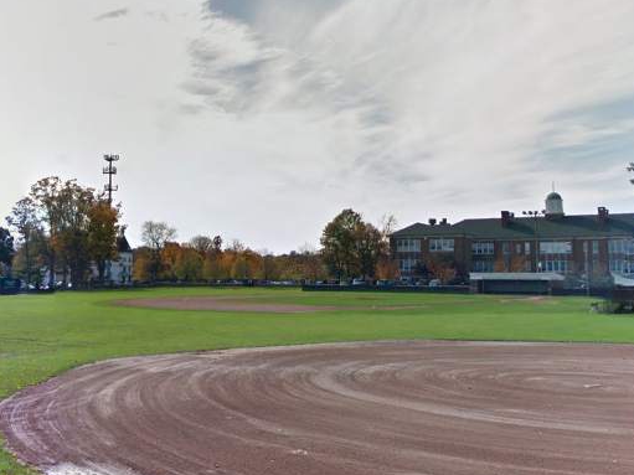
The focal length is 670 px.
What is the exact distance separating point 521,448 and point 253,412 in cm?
628

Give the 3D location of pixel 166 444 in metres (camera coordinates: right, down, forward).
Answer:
(-2.77, 3.88, 13.51)

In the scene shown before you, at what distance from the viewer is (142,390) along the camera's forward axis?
18774mm

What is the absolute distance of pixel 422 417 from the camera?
15.0 m

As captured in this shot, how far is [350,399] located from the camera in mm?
17021

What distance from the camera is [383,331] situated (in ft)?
110

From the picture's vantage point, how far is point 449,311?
49.6m

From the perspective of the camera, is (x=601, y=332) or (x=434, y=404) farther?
(x=601, y=332)

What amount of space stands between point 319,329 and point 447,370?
15.1 meters

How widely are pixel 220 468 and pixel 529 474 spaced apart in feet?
16.8

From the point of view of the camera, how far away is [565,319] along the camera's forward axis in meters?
40.5

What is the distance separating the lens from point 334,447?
1297 centimetres

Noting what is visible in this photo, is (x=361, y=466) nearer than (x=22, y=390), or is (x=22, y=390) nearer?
(x=361, y=466)

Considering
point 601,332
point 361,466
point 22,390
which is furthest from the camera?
point 601,332

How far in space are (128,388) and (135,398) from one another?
4.38ft

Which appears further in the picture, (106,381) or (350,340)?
(350,340)

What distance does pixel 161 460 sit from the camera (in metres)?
12.5

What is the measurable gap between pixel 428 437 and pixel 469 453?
49.0 inches

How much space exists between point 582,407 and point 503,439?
3.62 m

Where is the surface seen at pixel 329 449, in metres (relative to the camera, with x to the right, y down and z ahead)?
(0.30, 3.87, 12.82)

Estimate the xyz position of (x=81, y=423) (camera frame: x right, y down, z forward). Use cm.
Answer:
(-494, 390, 1532)

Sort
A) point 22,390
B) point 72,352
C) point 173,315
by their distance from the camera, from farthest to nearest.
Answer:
point 173,315 → point 72,352 → point 22,390

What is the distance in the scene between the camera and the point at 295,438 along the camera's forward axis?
44.8 ft
